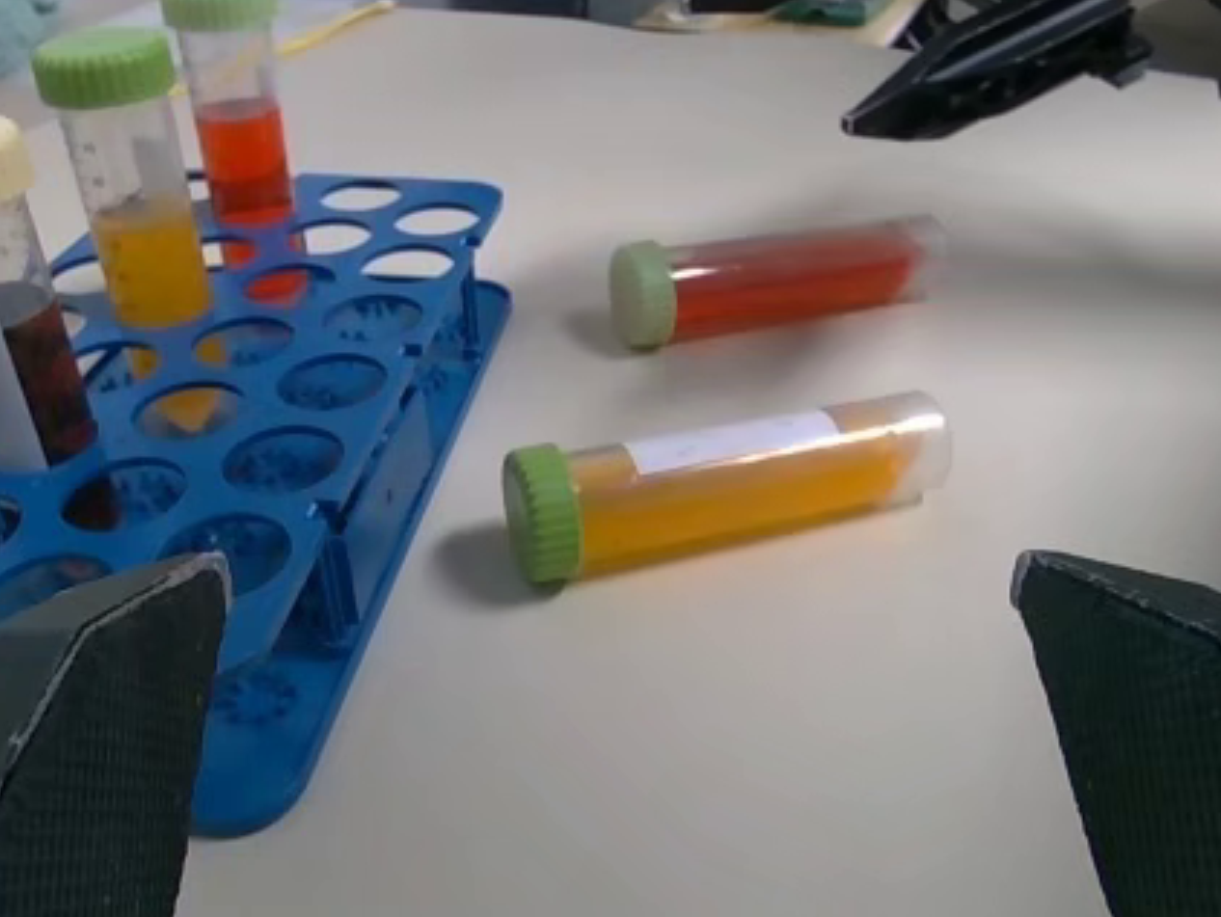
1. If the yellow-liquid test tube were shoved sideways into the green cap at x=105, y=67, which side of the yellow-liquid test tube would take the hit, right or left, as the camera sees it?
Left
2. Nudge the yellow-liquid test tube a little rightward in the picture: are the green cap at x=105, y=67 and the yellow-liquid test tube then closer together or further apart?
Further apart
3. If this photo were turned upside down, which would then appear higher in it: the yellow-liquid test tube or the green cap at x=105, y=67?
The yellow-liquid test tube
